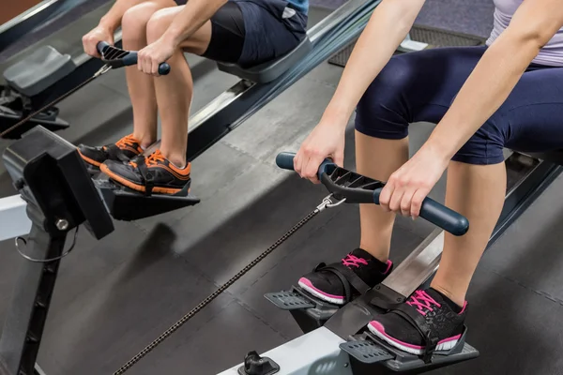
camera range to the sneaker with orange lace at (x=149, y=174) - 2.8 m
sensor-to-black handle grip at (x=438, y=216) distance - 1.9 m
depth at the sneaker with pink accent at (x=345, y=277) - 2.3 m
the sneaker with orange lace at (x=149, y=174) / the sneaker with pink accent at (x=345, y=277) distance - 0.8 m
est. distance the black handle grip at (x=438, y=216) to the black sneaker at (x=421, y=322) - 0.4 m
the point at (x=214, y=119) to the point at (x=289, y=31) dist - 0.4 m
